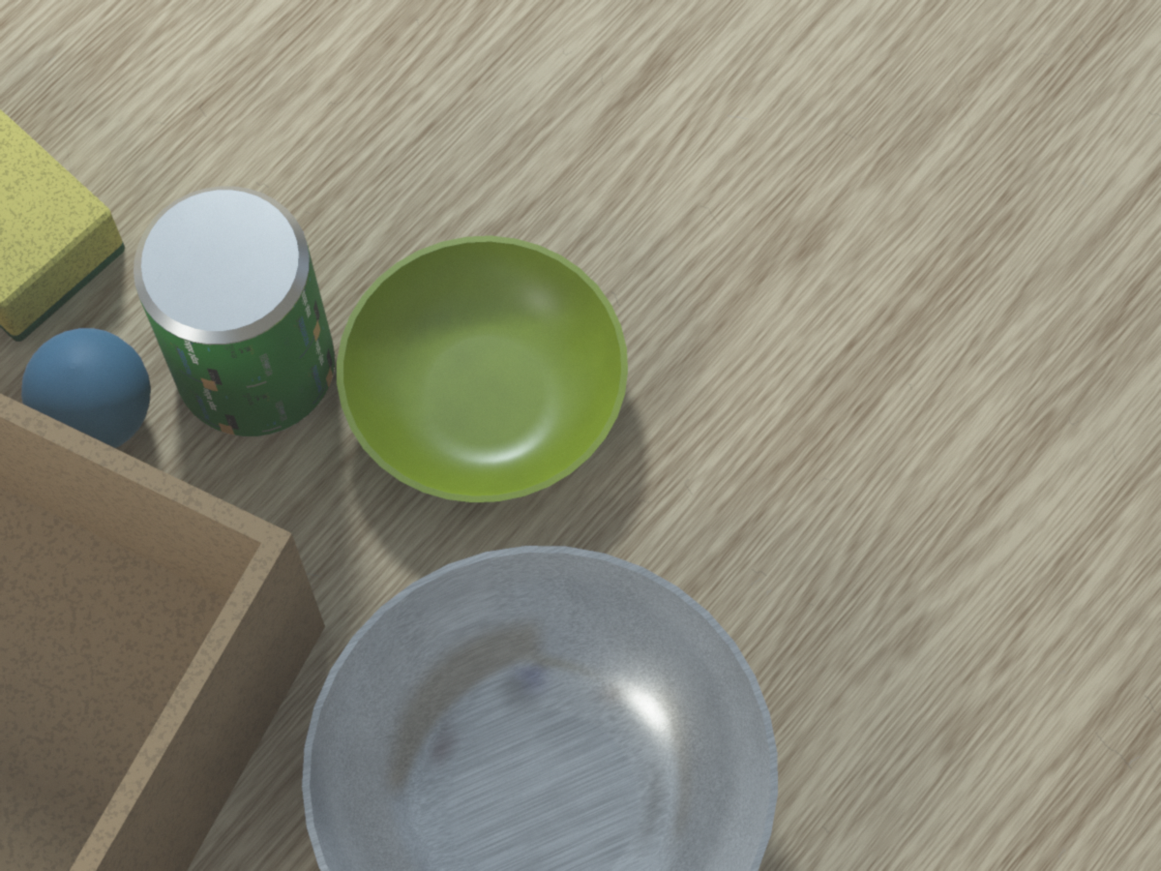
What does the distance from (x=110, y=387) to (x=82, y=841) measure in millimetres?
196

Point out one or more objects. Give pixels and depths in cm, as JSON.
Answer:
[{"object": "bowl", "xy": [482, 369], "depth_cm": 111.8}, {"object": "ball", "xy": [89, 384], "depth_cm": 106.2}]

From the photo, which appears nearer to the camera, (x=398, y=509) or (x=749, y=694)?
(x=749, y=694)

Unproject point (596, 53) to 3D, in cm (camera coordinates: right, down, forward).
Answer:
(0.8, -18.5, 118.5)

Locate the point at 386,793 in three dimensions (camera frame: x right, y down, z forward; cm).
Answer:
(-8.2, 15.1, 103.0)

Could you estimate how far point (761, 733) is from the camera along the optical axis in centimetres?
99.8

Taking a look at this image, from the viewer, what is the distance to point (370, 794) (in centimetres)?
102.4

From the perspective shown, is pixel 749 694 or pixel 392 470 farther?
pixel 392 470

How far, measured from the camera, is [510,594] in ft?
3.417

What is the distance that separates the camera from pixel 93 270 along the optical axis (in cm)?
113.8

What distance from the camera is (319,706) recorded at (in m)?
1.001

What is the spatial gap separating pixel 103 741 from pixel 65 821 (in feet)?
0.122

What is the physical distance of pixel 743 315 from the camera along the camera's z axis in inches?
44.52

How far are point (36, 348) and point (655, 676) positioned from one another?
12.97 inches

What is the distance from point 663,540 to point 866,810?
0.490ft

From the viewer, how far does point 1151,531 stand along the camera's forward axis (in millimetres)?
1088

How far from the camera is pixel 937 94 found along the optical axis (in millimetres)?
1174
